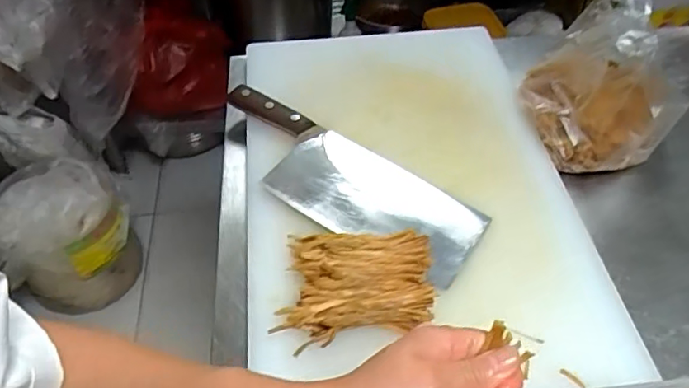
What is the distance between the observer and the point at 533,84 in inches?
28.05

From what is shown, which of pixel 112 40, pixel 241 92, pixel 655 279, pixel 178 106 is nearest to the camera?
pixel 655 279

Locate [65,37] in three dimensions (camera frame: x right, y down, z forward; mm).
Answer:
(-619, -349, 1234)

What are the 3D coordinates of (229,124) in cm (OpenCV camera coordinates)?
(-14.5, -8.8, 70.3)

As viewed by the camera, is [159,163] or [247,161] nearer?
[247,161]

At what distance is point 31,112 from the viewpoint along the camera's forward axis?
52.35 inches

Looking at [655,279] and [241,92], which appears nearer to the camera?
[655,279]

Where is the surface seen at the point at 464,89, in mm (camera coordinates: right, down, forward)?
(149, -130, 684)

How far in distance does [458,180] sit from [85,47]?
101.4 centimetres

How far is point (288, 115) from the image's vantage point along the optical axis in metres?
0.660

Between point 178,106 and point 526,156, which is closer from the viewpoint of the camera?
point 526,156

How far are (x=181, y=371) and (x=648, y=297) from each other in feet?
1.485

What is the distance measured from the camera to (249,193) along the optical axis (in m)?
0.619

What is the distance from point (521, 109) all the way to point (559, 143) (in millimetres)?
62

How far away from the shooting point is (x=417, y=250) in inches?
20.83

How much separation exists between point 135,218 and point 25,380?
55.76 inches

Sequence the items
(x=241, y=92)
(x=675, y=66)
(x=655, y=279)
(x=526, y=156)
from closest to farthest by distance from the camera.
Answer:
(x=655, y=279) < (x=526, y=156) < (x=241, y=92) < (x=675, y=66)

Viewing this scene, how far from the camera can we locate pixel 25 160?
1.366 metres

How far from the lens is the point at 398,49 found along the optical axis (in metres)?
0.754

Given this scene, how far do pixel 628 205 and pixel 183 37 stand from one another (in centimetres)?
123.7

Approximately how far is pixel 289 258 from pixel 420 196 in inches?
5.96

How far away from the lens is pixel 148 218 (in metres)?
1.622

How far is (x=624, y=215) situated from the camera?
24.15 inches
